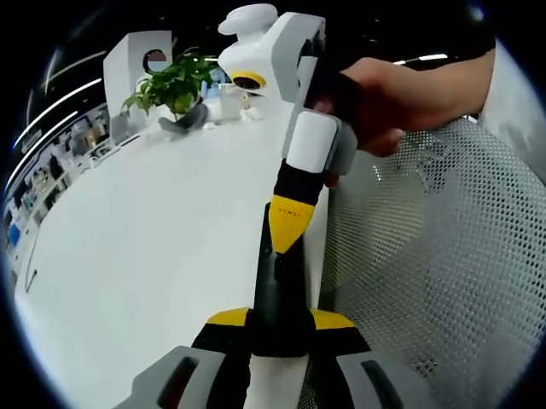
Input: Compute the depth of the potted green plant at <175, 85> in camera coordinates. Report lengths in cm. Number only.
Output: 39.5
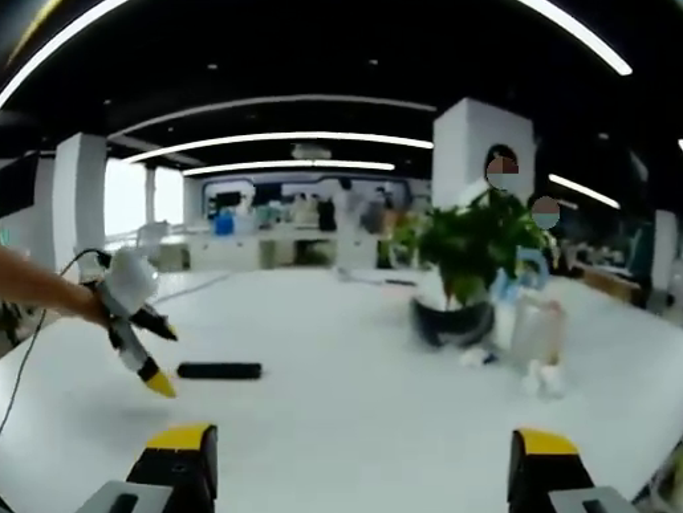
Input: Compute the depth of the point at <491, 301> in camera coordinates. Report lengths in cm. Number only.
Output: 49.4
